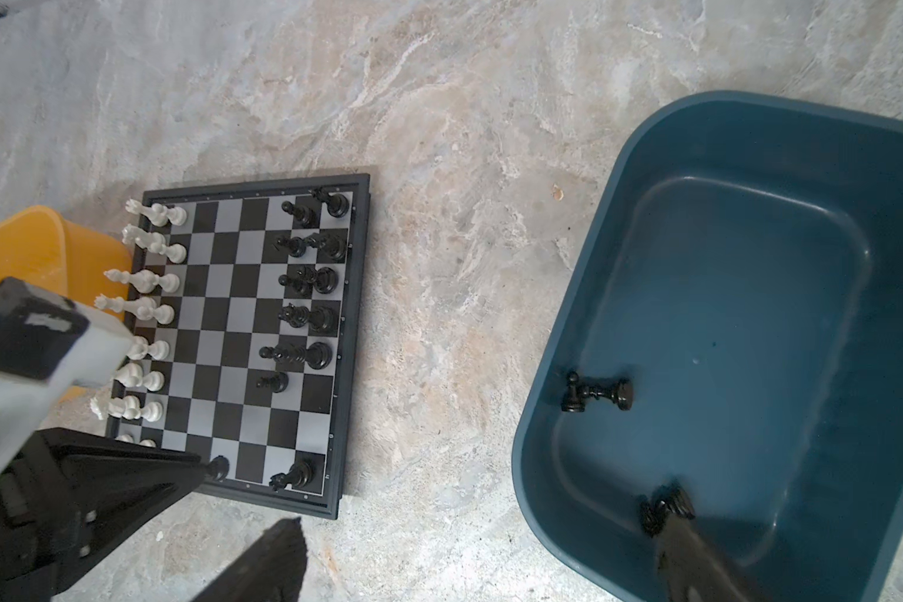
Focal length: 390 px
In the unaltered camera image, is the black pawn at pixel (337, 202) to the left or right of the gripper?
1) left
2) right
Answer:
1)
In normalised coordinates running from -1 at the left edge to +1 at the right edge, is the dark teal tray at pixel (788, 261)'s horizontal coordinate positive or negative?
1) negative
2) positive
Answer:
2)
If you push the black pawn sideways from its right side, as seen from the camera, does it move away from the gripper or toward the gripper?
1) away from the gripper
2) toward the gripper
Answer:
1)
